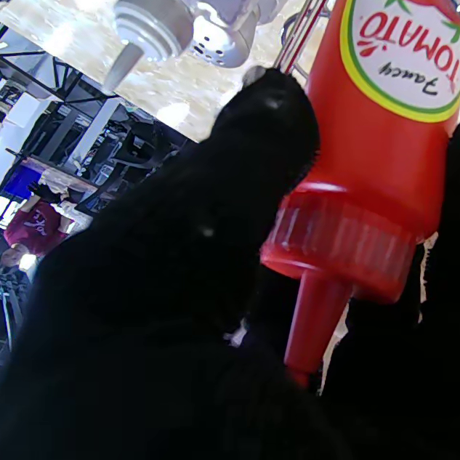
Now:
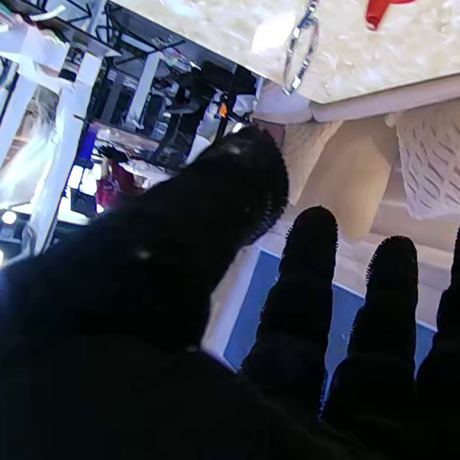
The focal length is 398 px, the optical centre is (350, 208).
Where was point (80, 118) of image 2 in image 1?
[12, 153]
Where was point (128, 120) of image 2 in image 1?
[69, 160]
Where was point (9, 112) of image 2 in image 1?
out of view
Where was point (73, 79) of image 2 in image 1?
[0, 119]
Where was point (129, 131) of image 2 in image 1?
[67, 172]
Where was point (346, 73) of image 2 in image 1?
hidden
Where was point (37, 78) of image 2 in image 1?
out of view
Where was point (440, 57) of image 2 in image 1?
hidden
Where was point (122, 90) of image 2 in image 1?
[72, 127]
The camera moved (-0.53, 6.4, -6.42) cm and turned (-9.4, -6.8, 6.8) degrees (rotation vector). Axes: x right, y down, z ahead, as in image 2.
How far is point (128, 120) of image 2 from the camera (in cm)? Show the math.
Match in image 1: (69, 160)
Lens distortion: small
Without the rotation = (69, 160) rotated by (9.4, 6.8, -6.8) degrees = (121, 128)
Disparity in y = 128 - 120 = 8 px, too small to triangulate
Depth ≈ 281.8 cm
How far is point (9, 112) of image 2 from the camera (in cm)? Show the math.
Match in image 1: out of view, so can't triangulate
Depth ≈ 193.4 cm
